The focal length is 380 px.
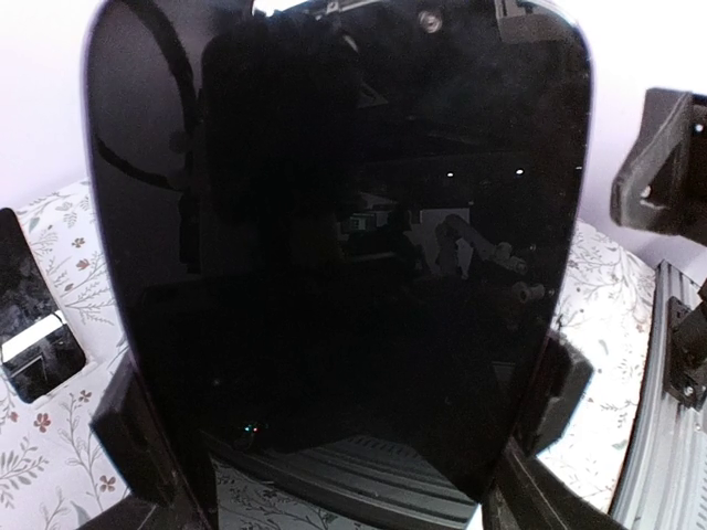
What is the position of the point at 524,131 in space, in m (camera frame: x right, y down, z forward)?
(0.025, -0.018, 0.047)

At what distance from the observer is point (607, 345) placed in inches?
14.00

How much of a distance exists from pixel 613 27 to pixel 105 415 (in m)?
0.688

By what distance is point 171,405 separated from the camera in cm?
6.5

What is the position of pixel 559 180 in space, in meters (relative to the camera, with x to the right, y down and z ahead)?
(0.032, -0.012, 0.050)

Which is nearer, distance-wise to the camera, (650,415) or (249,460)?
(249,460)

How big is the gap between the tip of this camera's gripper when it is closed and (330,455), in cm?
2.6

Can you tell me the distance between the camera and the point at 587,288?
1.384 ft

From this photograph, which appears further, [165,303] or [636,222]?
[636,222]

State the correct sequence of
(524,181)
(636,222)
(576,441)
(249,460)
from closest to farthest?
(524,181)
(249,460)
(636,222)
(576,441)

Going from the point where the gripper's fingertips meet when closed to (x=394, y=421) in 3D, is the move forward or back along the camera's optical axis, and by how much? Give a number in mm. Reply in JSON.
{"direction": "back", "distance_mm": 26}

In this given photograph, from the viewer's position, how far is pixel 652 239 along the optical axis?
51.6 centimetres

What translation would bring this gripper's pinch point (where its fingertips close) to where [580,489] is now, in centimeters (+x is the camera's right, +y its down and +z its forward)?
(19.3, 14.1, 14.0)

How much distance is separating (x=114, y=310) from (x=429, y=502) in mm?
324

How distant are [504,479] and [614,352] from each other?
39.5cm

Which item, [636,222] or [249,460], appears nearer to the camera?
[249,460]

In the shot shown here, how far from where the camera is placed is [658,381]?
32.2 centimetres

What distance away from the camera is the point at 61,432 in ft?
0.687

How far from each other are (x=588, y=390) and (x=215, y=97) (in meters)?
0.397

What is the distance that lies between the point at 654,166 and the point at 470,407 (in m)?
0.104

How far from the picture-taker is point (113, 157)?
0.051 meters

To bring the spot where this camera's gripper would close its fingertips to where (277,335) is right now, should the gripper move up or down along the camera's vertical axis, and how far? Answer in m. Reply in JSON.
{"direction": "up", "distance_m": 0.039}

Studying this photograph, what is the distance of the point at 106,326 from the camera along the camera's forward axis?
28.6cm

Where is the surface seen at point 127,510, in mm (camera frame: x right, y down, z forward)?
(-42, 47, 51)

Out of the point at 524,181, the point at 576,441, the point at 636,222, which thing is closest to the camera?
the point at 524,181

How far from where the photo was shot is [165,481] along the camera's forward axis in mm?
59

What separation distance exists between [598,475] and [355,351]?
0.333m
